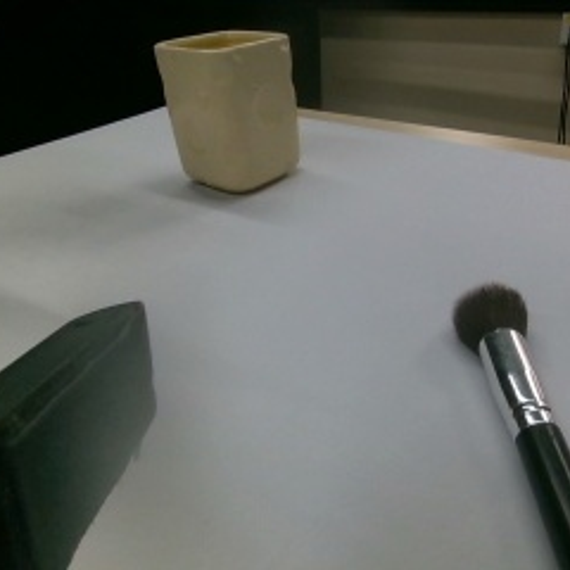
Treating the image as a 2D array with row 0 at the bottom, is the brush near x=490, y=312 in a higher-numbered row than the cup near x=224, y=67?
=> No
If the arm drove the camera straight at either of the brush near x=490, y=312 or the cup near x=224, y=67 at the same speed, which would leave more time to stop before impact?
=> The cup
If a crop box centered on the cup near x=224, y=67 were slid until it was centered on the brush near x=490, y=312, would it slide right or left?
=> Right
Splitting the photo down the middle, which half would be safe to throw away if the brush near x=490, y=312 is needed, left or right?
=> Left
